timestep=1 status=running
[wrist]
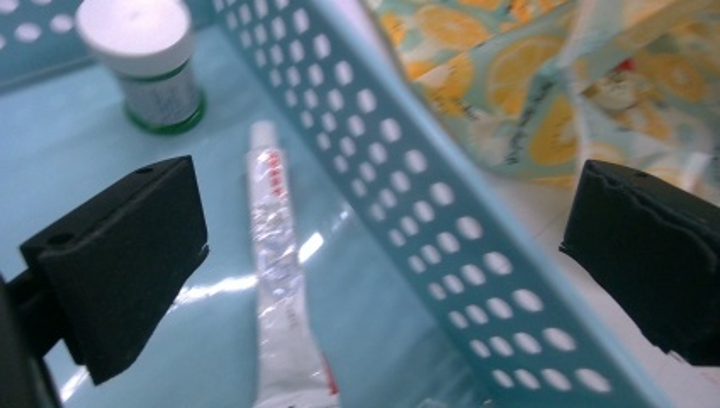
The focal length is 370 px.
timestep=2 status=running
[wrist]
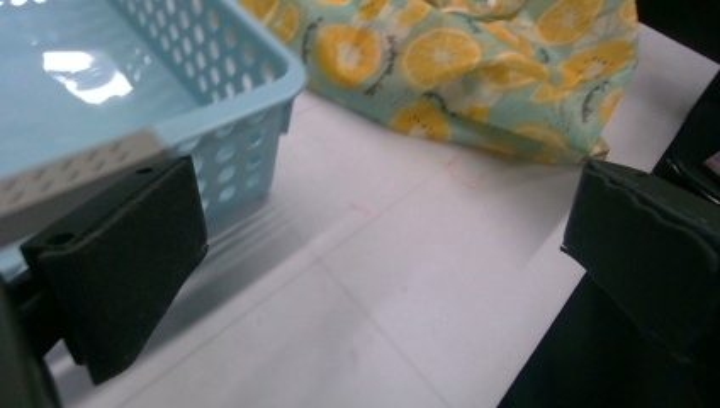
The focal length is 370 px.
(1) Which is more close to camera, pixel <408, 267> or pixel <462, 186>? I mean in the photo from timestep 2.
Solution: pixel <408, 267>
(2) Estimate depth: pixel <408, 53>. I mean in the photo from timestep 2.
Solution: around 0.24 m
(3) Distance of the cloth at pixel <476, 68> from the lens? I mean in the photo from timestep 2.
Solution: around 0.23 m
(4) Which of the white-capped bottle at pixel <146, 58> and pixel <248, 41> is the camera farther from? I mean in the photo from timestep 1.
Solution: pixel <248, 41>
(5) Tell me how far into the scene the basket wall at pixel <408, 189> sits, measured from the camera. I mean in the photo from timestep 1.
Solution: around 0.14 m
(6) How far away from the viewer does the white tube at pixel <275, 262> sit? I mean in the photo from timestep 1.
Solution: around 0.16 m
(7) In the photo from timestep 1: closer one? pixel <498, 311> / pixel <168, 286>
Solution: pixel <168, 286>
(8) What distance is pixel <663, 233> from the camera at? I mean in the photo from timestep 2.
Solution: around 0.06 m
